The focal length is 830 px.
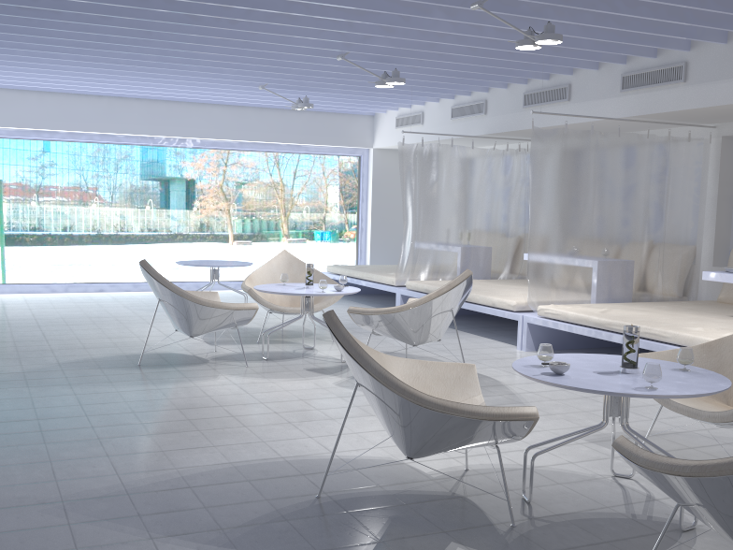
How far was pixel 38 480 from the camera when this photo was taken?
3.37m

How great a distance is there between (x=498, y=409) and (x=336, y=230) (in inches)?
424

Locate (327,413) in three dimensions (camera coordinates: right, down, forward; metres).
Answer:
(-0.22, 0.78, 4.65)

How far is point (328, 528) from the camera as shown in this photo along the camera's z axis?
9.82 feet

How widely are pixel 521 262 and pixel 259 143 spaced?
13.0 ft

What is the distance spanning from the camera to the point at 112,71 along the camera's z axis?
27.8 ft

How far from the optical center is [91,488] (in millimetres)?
3298

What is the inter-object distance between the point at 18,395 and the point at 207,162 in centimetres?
812

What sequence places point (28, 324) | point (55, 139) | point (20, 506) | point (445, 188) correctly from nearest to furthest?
point (20, 506)
point (28, 324)
point (445, 188)
point (55, 139)

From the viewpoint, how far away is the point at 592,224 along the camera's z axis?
7255mm

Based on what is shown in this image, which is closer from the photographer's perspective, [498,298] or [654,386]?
[654,386]

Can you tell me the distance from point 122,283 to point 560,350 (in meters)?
5.94

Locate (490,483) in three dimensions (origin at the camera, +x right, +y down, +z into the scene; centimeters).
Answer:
(53, 89, 357)

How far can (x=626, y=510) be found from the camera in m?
3.30

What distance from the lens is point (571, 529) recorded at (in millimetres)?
3076

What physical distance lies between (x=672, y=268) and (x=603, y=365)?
4.58 meters

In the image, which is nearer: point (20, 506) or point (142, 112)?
point (20, 506)

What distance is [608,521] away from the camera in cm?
317

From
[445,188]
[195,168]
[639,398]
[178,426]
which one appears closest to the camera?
[178,426]

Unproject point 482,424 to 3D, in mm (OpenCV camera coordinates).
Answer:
(410, 527, 2939)

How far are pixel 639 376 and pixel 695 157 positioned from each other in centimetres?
502

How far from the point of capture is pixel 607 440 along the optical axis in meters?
4.32
